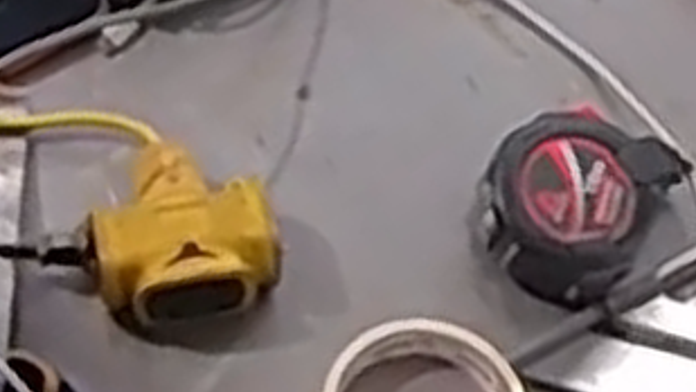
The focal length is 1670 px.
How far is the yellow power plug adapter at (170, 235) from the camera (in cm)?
75.9
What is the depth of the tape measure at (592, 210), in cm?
76.8
